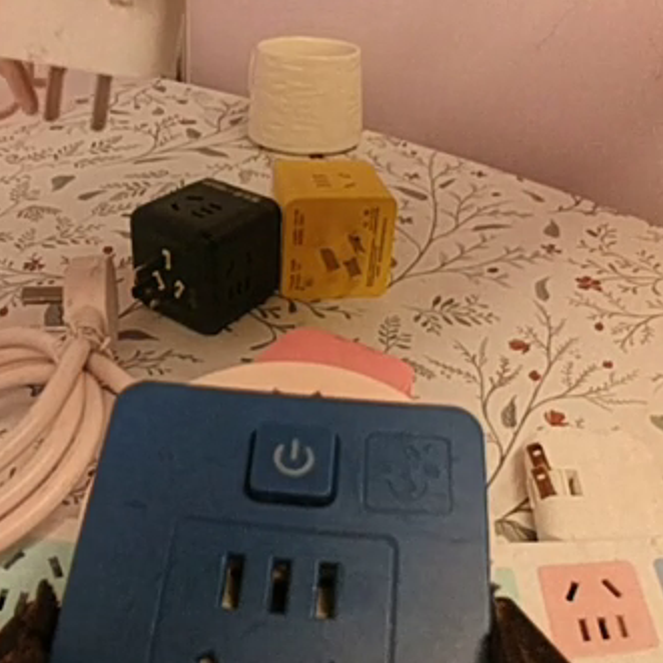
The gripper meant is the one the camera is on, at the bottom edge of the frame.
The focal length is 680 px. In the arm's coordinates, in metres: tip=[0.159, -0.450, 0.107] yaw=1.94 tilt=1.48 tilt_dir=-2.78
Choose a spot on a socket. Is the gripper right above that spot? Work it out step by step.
Socket: pixel (271, 591)
Spot straight below the gripper: (266, 638)
Gap right in the image ≈ -0.001 m
Gap up in the image ≈ -0.002 m
Image right, in the arm's axes = (cos(yaw), sin(yaw)) = (cos(1.94), sin(1.94)) = (-0.361, 0.933)
Image up, in the arm's axes = (-sin(yaw), cos(yaw)) = (-0.933, -0.361)
Move = gap right × image right + gap up × image up = -0.001 × (-0.361, 0.933) + (-0.002) × (-0.933, -0.361) = (0.002, 0.000) m
Goal = tip + move = (0.159, -0.450) + (0.002, 0.000) = (0.161, -0.450) m
Distance to move = √(0.002² + 0.000²) = 0.002 m
Lined up (within 0.02 m)? 0.002 < 0.02, so yes
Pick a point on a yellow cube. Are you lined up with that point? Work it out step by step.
Yellow cube: pixel (331, 223)
Spot straight below the gripper: (266, 638)
Gap right in the image ≈ 0.035 m
Gap up in the image ≈ 0.262 m
Image right, in the arm's axes = (cos(yaw), sin(yaw)) = (cos(1.94), sin(1.94)) = (-0.361, 0.933)
Image up, in the arm's axes = (-sin(yaw), cos(yaw)) = (-0.933, -0.361)
Move = gap right × image right + gap up × image up = 0.035 × (-0.361, 0.933) + 0.262 × (-0.933, -0.361) = (-0.257, -0.062) m
Goal = tip + move = (0.159, -0.450) + (-0.257, -0.062) = (-0.098, -0.512) m
Distance to move = √((-0.257)² + (-0.062)²) = 0.264 m
Lined up (within 0.02 m)? 0.264 ≥ 0.02, so no
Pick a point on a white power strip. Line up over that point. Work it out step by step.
White power strip: pixel (651, 625)
Spot straight below the gripper: (266, 638)
Gap right in the image ≈ 0.117 m
Gap up in the image ≈ 0.036 m
Image right, in the arm's axes = (cos(yaw), sin(yaw)) = (cos(1.94), sin(1.94)) = (-0.361, 0.933)
Image up, in the arm's axes = (-sin(yaw), cos(yaw)) = (-0.933, -0.361)
Move = gap right × image right + gap up × image up = 0.117 × (-0.361, 0.933) + 0.036 × (-0.933, -0.361) = (-0.076, 0.096) m
Goal = tip + move = (0.159, -0.450) + (-0.076, 0.096) = (0.083, -0.354) m
Distance to move = √((-0.076)² + 0.096²) = 0.122 m
Lined up before the move (within 0.02 m)? 0.122 ≥ 0.02, so no
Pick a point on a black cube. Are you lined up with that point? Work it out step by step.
Black cube: pixel (205, 251)
Spot straight below the gripper: (266, 638)
Gap right in the image ≈ -0.026 m
Gap up in the image ≈ 0.224 m
Image right, in the arm's axes = (cos(yaw), sin(yaw)) = (cos(1.94), sin(1.94)) = (-0.361, 0.933)
Image up, in the arm's axes = (-sin(yaw), cos(yaw)) = (-0.933, -0.361)
Move = gap right × image right + gap up × image up = -0.026 × (-0.361, 0.933) + 0.224 × (-0.933, -0.361) = (-0.200, -0.105) m
Goal = tip + move = (0.159, -0.450) + (-0.200, -0.105) = (-0.041, -0.555) m
Distance to move = √((-0.200)² + (-0.105)²) = 0.226 m
Lined up (within 0.02 m)? 0.226 ≥ 0.02, so no
